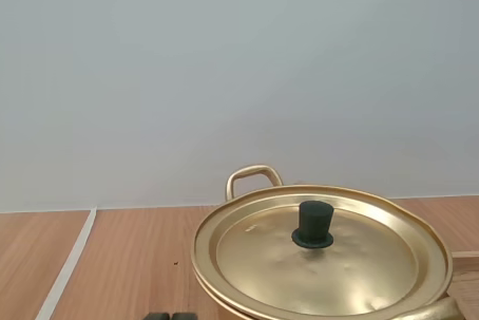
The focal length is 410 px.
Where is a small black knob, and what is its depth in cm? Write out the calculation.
Pixel: (311, 234)
Edge pixels: (312, 201), (312, 247)
Size in pixels = 247 - 201 = 46 px
Real size ~ 3.1 cm
Distance = focal length * real size / size in pixels = 410 * 3.1 / 46 = 27.6 cm
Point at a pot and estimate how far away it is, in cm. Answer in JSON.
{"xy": [324, 277], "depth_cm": 24.9}
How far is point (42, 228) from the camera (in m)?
0.467
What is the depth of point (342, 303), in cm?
23.2
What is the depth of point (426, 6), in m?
0.387
